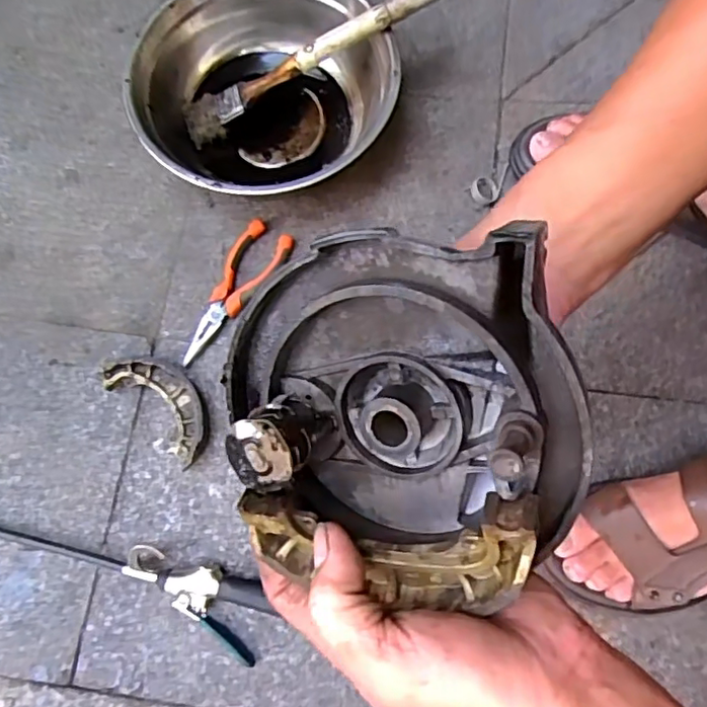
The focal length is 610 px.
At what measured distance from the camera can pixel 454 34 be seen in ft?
2.13

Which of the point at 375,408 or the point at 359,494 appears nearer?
the point at 375,408

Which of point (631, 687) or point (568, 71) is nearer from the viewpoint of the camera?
point (631, 687)

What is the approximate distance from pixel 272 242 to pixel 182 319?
0.12m

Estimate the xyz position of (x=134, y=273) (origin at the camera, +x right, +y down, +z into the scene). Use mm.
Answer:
(-212, -77, 592)

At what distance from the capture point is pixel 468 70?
64.5 centimetres

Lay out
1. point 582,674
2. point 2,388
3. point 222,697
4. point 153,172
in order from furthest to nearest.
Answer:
point 153,172
point 2,388
point 222,697
point 582,674

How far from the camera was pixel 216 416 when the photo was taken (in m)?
0.55

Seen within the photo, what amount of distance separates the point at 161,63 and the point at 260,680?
0.57 metres

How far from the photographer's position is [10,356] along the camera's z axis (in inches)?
22.38

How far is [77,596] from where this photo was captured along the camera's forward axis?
1.682 feet

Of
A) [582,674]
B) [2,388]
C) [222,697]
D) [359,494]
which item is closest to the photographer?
[582,674]

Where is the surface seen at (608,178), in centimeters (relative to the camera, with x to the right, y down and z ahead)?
(11.5, -7.9, 27.6)

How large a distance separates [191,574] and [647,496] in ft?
1.19

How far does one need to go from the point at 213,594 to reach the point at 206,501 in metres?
0.08

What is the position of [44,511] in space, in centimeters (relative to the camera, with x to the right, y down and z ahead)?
(-26.9, 13.7, 53.1)

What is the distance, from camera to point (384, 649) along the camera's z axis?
8.34 inches

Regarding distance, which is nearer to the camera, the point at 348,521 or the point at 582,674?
the point at 582,674

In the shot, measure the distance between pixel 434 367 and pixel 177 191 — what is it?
45.6 cm

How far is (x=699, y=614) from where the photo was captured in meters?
0.49

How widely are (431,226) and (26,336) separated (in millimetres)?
401

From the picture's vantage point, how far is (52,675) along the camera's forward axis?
49.7cm

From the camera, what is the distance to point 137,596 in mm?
511
